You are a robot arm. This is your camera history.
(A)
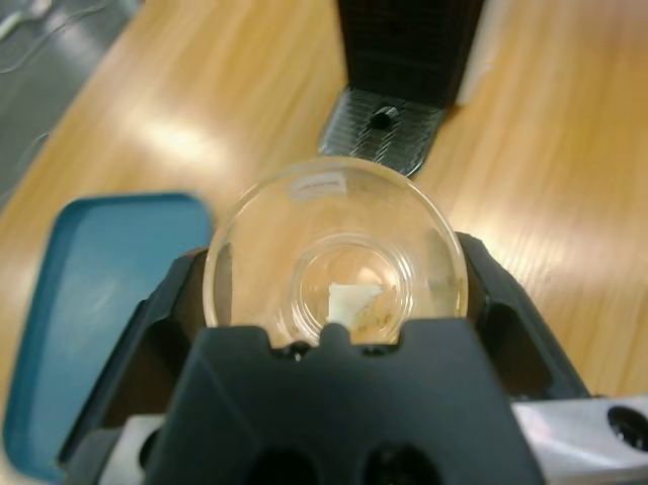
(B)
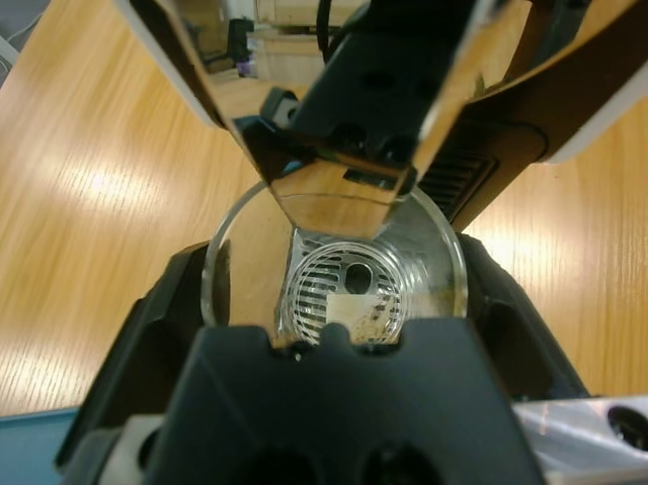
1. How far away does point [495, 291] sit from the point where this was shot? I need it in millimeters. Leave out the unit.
81
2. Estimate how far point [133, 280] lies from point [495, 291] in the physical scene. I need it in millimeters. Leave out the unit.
219
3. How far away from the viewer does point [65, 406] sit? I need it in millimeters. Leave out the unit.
190
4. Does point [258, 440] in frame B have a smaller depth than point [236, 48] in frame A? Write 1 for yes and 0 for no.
1
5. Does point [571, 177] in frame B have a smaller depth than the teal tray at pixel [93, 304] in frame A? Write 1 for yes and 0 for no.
1
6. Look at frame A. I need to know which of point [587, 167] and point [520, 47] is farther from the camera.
point [520, 47]
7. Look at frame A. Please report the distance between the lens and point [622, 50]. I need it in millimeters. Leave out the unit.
238
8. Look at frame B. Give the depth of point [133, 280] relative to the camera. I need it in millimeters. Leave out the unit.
205
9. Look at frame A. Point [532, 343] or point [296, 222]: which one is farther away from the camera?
point [296, 222]
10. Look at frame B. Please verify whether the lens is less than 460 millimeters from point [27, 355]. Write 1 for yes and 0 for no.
1
